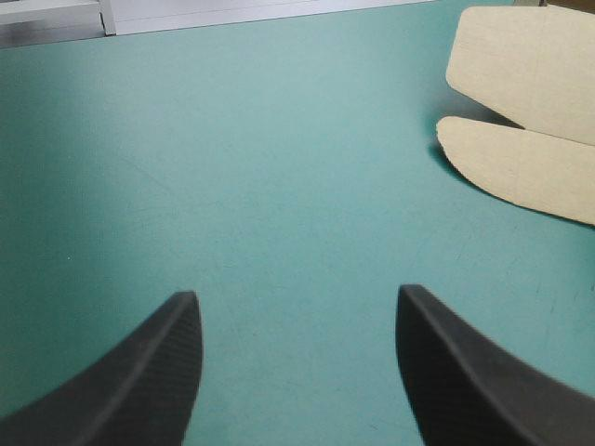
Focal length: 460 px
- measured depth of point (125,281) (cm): 35.7
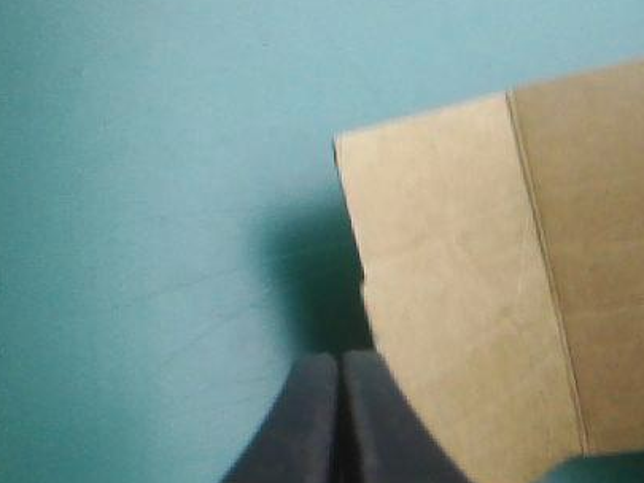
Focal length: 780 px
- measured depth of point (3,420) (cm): 30.7
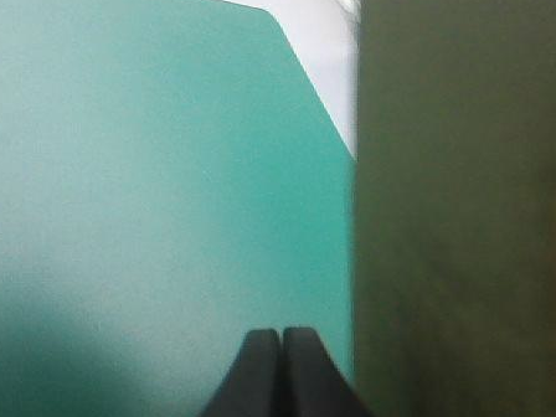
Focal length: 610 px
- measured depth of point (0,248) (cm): 36.5
